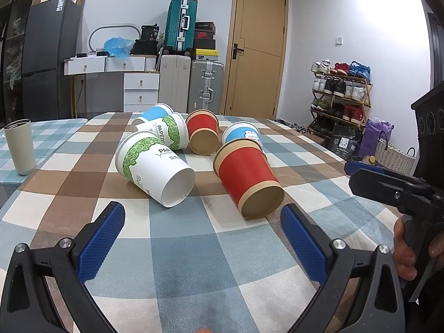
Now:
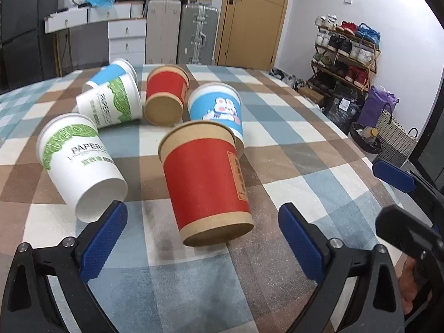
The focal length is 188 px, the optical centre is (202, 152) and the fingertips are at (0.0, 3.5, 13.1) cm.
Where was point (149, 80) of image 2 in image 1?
[188, 121]
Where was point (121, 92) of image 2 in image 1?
[173, 126]
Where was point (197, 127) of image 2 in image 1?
[241, 141]
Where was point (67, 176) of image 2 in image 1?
[156, 166]
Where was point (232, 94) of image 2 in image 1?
[254, 129]
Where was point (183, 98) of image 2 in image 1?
[217, 134]
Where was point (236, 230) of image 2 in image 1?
[272, 203]
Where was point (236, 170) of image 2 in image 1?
[268, 165]
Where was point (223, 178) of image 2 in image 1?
[262, 166]
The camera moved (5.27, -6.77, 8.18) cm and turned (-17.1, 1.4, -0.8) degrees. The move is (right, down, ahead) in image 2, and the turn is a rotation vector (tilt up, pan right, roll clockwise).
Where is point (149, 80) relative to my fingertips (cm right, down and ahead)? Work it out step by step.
Match in image 1: (188, 121)
Lens distortion: too large to triangulate
Depth ≈ 28.0 cm
Right of the camera ≈ -8.7 cm
Down from the camera ≈ -11.6 cm
Offset = (right, down, depth) − fingertips = (-8.7, -11.6, 28.0) − (0.0, 3.5, 13.1) = (-8.7, -15.1, 14.9) cm
Would closing now pinch that exact spot? no
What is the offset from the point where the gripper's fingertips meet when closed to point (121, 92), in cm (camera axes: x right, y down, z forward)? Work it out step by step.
Match in image 1: (173, 126)
Lens distortion: too large to triangulate
Depth ≈ 23.1 cm
Right of the camera ≈ -11.1 cm
Down from the camera ≈ -8.1 cm
Offset = (right, down, depth) − fingertips = (-11.1, -8.1, 23.1) − (0.0, 3.5, 13.1) = (-11.1, -11.6, 10.0) cm
Would closing now pinch that exact spot? no
